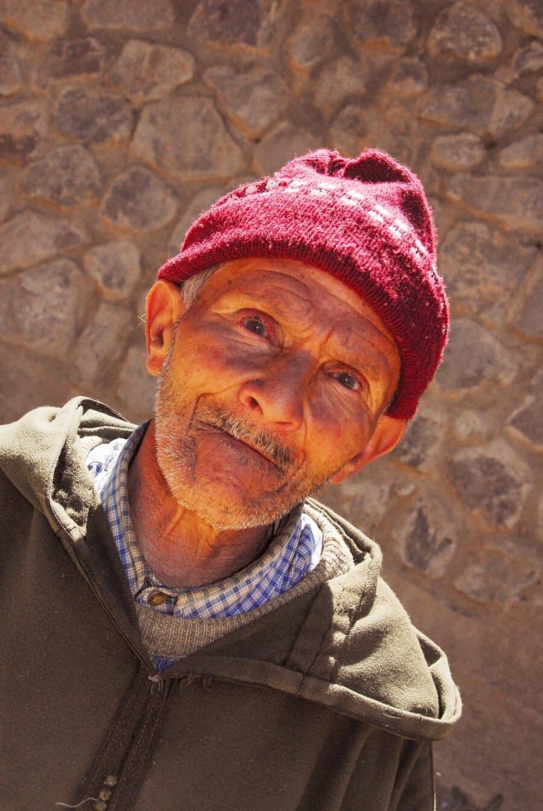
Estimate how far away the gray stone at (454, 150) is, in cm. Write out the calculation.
Endpoints: (430, 152), (485, 152)
True span ~ 21.5 cm
Apparent span = 485 - 430 = 55 px
Focal length ~ 810 px
Distance = focal length * true span / apparent span = 810 * 21.5 / 55 = 316.6 cm
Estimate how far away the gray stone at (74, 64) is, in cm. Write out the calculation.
Endpoints: (34, 72), (106, 53)
True span ~ 30.6 cm
Apparent span = sqrt((106 - 34)**2 + (72 - 53)**2) = 74 px
Distance = focal length * true span / apparent span = 810 * 30.6 / 74 = 334.9 cm
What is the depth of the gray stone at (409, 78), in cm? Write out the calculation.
Endpoints: (386, 84), (427, 83)
True span ~ 16.2 cm
Apparent span = sqrt((427 - 386)**2 + (84 - 83)**2) = 41 px
Distance = focal length * true span / apparent span = 810 * 16.2 / 41 = 320.0 cm
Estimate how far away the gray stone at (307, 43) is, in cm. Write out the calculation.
Endpoints: (310, 18), (310, 69)
True span ~ 20.8 cm
Apparent span = 69 - 18 = 51 px
Distance = focal length * true span / apparent span = 810 * 20.8 / 51 = 330.4 cm
